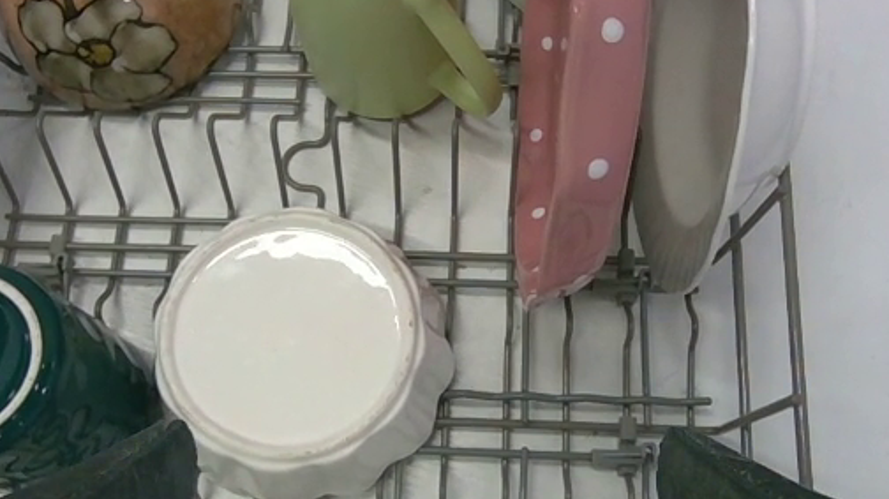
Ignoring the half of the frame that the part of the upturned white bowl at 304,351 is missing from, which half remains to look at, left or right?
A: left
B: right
A: left
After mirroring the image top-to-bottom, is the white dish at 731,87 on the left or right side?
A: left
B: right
B: right
